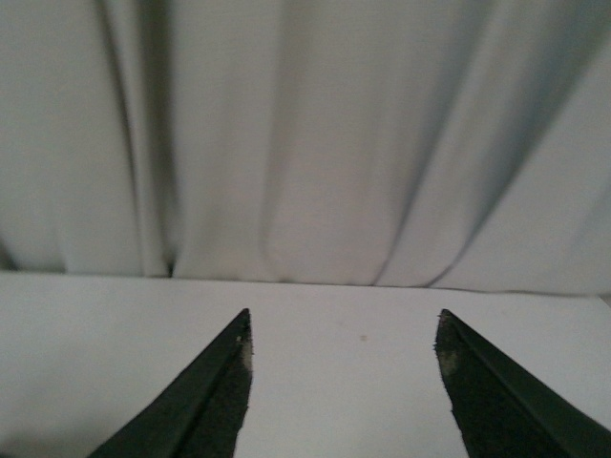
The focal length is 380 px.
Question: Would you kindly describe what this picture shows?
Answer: Two black gripper fingers reach in over a plain white surface, with a pale grey curtain hanging in folds behind it.

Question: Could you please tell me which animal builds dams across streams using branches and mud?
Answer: Beavers build dams across streams using branches and mud.

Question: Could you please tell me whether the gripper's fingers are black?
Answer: Yes, they are black.

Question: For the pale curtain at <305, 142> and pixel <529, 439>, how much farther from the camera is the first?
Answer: 33.0 centimetres

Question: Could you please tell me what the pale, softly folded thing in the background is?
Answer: It is a curtain.

